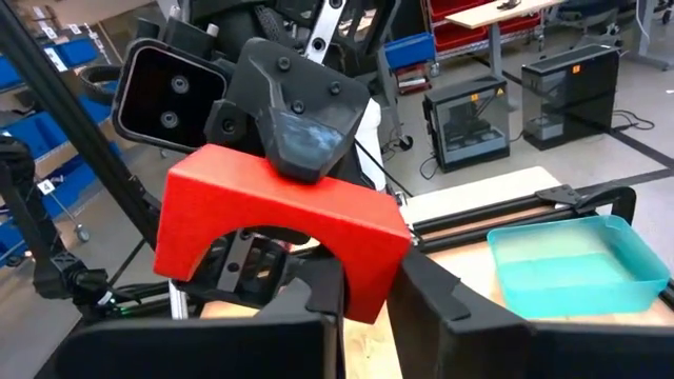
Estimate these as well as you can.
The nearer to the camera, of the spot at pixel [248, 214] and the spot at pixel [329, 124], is the spot at pixel [248, 214].
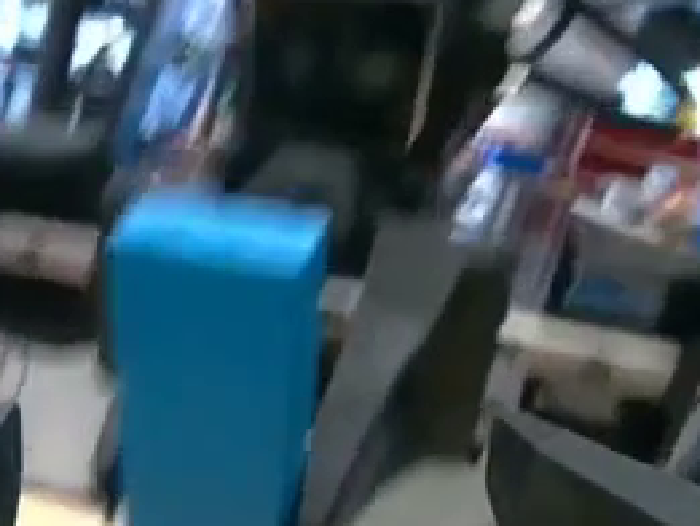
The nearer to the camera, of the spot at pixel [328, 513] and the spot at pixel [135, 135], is the spot at pixel [328, 513].
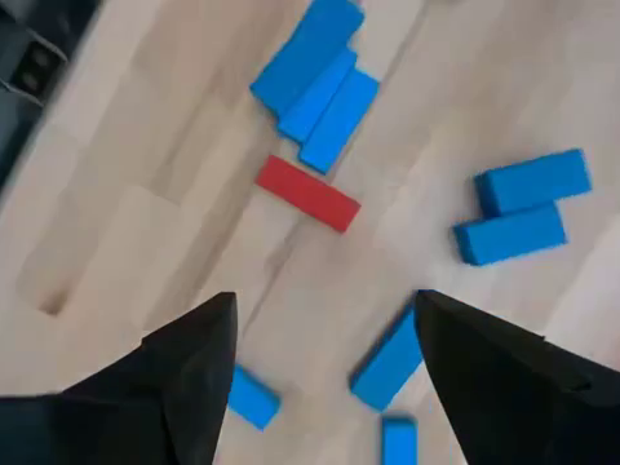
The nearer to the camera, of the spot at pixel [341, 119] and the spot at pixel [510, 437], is the spot at pixel [510, 437].
